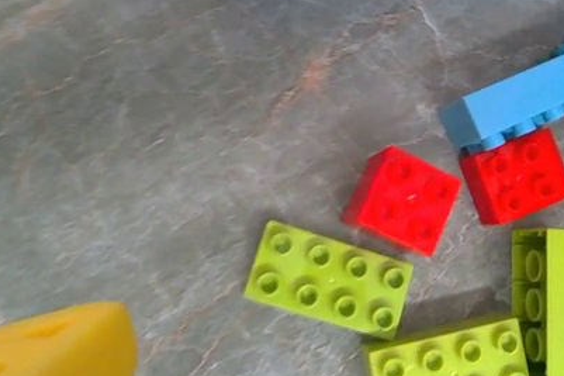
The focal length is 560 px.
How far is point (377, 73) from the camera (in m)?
0.254
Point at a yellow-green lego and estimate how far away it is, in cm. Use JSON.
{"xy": [554, 290], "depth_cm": 21.9}
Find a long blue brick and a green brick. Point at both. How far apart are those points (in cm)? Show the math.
Long blue brick: pixel (504, 111), depth ≈ 22.9 cm
Green brick: pixel (307, 273), depth ≈ 22.2 cm
Gap across the image ≈ 10.4 cm
Depth gap = 22.9 - 22.2 = 0.7 cm
Distance = √(gap across the image² + depth gap²) = √(10.4² + 0.7²) = 10.4 cm
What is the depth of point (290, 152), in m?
0.239
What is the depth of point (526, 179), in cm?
23.9
